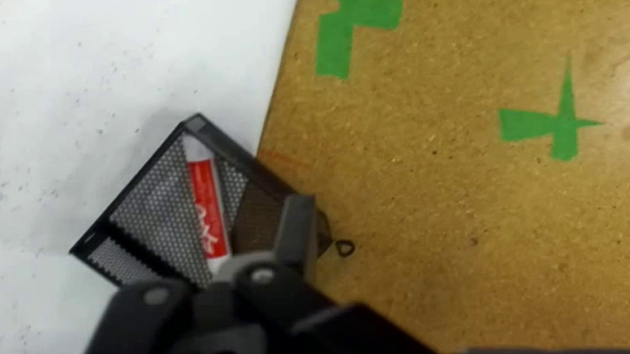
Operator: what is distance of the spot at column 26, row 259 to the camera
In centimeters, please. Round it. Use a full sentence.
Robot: The spot at column 26, row 259 sits 41 cm from the camera.
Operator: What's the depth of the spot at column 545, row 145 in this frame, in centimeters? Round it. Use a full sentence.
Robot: In camera coordinates, the spot at column 545, row 145 has a depth of 41 cm.
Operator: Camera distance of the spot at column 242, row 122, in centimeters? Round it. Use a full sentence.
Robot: Measured from the camera, the spot at column 242, row 122 is 39 cm away.
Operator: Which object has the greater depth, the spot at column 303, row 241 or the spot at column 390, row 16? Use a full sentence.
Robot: Looking at the spot at column 303, row 241 and the spot at column 390, row 16, the one further back is the spot at column 390, row 16.
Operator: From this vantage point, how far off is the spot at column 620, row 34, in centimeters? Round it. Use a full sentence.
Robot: The spot at column 620, row 34 sits 39 cm from the camera.
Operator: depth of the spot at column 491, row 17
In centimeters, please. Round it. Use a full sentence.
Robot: In this image, the depth of the spot at column 491, row 17 is roughly 39 cm.
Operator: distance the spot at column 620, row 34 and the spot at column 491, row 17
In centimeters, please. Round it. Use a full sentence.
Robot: The vector from the spot at column 620, row 34 to the spot at column 491, row 17 has a length of 9 cm.
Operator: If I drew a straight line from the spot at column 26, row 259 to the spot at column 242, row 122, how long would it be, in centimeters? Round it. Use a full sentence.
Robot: The real-world distance between the spot at column 26, row 259 and the spot at column 242, row 122 is approximately 16 cm.
